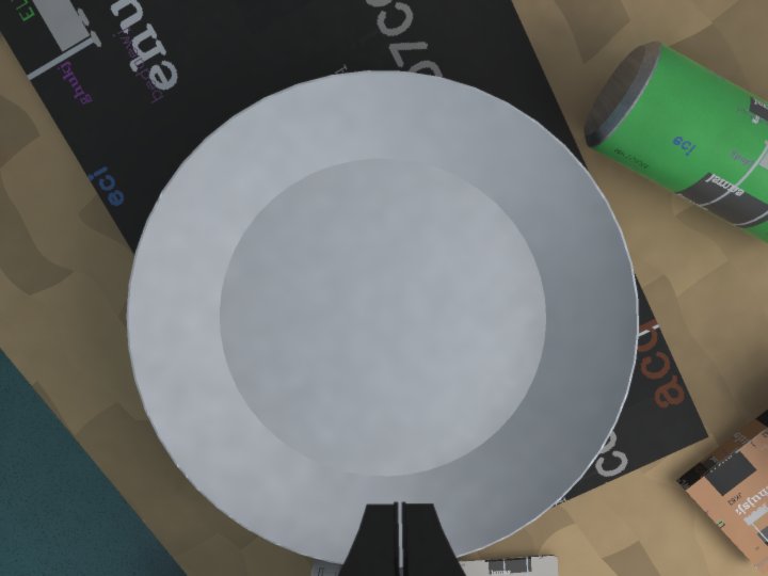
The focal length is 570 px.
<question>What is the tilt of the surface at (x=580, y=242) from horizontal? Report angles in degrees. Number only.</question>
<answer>36</answer>
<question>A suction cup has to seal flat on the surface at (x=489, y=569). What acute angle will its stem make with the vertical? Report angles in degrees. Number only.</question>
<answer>0</answer>
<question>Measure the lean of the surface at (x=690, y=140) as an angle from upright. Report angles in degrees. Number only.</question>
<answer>69</answer>
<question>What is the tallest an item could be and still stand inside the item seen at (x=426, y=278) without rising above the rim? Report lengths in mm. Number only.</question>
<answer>28</answer>
